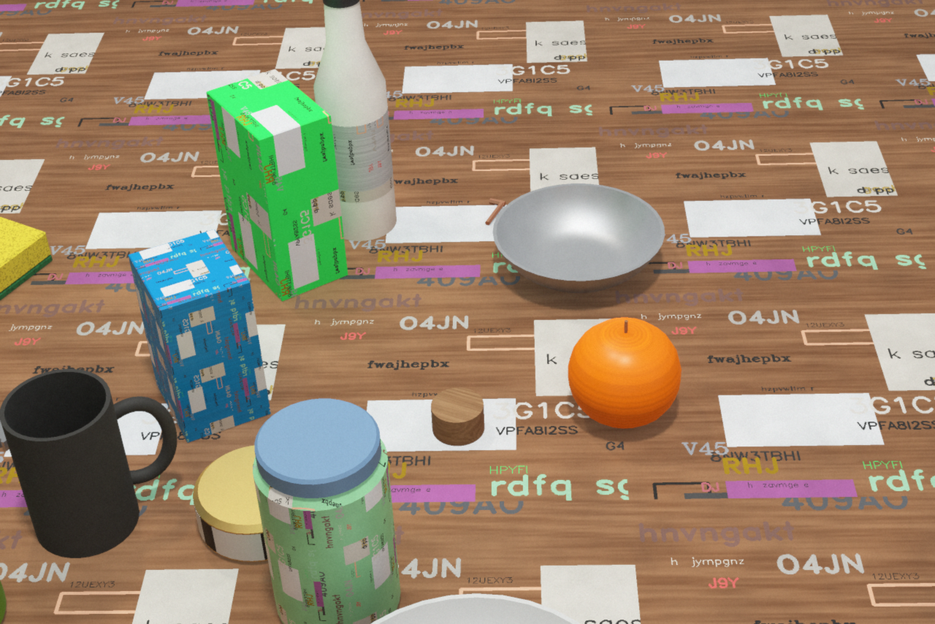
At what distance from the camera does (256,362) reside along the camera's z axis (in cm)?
106.2

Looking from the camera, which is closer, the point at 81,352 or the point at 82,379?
the point at 82,379

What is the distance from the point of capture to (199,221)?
4.289 feet

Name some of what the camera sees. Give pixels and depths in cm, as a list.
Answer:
- bowl (578,236): 125.8 cm
- mug (80,463): 94.0 cm

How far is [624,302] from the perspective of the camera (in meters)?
1.190

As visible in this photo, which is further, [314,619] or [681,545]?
[681,545]

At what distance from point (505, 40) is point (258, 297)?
495 mm

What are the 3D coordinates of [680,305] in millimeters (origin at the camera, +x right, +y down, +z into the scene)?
(173, -5, 1183)

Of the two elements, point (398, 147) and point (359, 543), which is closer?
point (359, 543)

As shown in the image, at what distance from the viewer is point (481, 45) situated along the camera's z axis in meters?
1.553

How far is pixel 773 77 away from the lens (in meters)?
1.476

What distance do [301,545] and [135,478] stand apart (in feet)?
0.647

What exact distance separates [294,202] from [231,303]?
0.535ft

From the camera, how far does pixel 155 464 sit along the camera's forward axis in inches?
39.75

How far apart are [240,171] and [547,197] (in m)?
0.266

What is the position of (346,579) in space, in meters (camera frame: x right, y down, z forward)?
(-0.073, 0.161, 0.879)

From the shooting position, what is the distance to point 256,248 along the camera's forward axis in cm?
121.2

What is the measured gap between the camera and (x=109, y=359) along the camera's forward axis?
115.5 cm
